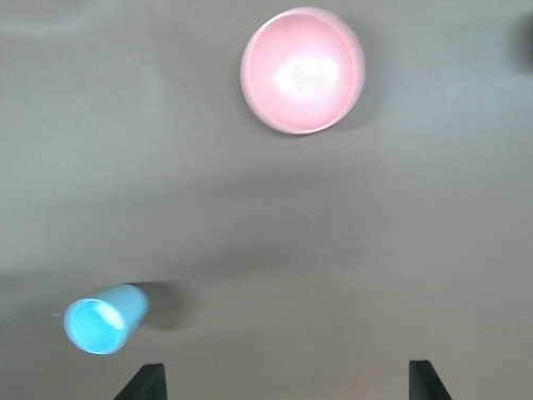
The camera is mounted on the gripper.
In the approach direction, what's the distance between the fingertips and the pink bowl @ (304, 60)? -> 0.36m
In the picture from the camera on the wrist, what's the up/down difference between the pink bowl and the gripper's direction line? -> 0.21m up
